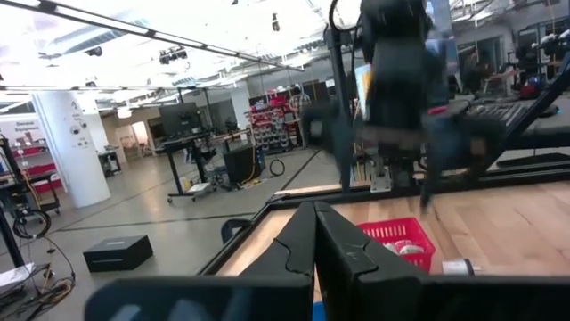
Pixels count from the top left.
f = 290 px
[request] For this image, determine the depth of pixel (x=271, y=186). No need to be exact. Don't use digits.
[reply] Thirteen feet.
[request] Need depth of pixel (x=394, y=113) from the camera. No need to be exact. Don't use digits.
[reply] One foot.
[request] Camera-wise, pixel (x=446, y=251) or pixel (x=39, y=155), which is closer?
[reply] Pixel (x=446, y=251).
[request] How far does the camera sit from pixel (x=124, y=53)? No need to be exact. Don't use digits.
[reply] Sixteen feet.
